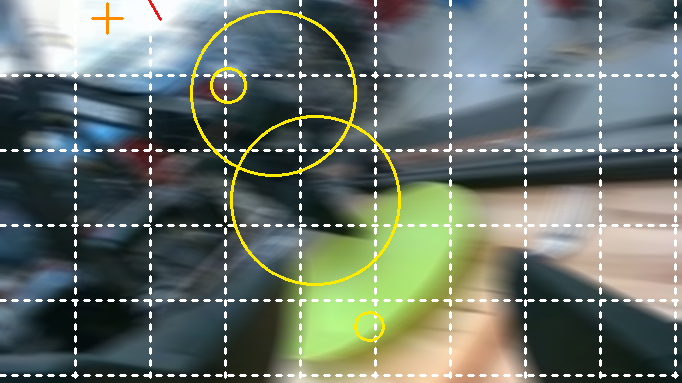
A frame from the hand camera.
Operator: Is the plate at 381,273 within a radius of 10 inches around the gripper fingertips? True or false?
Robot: false
